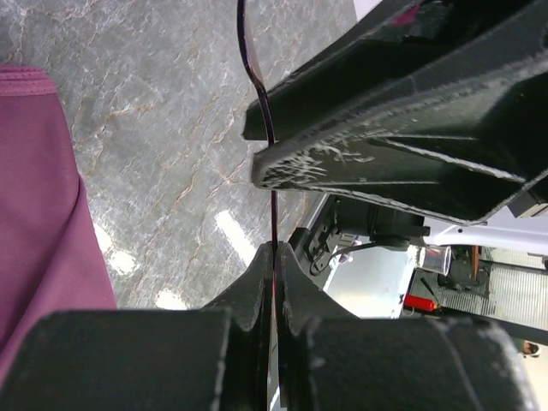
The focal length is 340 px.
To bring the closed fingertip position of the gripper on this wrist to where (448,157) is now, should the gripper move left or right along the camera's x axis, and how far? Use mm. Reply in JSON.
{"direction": "right", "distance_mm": 52}

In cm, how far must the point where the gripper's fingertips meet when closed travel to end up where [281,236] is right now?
28.7

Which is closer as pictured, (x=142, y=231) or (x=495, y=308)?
(x=142, y=231)

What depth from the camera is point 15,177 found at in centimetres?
18.8

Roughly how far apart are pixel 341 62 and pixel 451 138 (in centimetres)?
4.1

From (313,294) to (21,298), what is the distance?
0.645 ft

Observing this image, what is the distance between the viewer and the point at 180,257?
30.5 centimetres

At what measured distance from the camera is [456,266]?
3.724 m

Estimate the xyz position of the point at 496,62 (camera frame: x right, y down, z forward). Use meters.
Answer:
(0.048, -0.032, 0.074)

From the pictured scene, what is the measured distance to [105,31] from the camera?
0.233 meters

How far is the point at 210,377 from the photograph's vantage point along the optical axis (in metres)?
0.031

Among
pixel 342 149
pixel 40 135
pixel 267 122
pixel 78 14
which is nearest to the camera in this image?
pixel 342 149

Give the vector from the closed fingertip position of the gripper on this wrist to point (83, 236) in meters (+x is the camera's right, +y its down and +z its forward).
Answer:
(-0.125, 0.001, 0.067)

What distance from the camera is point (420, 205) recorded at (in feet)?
0.379

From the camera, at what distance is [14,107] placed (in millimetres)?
181

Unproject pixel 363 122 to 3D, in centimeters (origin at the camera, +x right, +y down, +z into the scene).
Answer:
(2.2, -2.2, 8.6)

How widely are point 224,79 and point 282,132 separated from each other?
9.33 inches

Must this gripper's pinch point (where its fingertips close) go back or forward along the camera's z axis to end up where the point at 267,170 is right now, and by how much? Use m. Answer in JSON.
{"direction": "back", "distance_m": 0.053}

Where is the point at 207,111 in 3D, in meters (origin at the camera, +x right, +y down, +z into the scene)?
(-0.067, -0.089, 0.315)

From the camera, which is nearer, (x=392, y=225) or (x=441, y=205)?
(x=441, y=205)

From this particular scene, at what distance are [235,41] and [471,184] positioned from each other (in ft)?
0.966

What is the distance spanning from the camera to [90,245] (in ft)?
0.720

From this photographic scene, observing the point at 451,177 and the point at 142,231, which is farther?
the point at 142,231

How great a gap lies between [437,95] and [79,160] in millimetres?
228

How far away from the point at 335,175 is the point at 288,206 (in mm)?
339

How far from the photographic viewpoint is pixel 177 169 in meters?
0.294

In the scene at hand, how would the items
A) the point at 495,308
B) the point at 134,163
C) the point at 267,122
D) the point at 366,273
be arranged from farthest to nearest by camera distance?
1. the point at 495,308
2. the point at 366,273
3. the point at 134,163
4. the point at 267,122
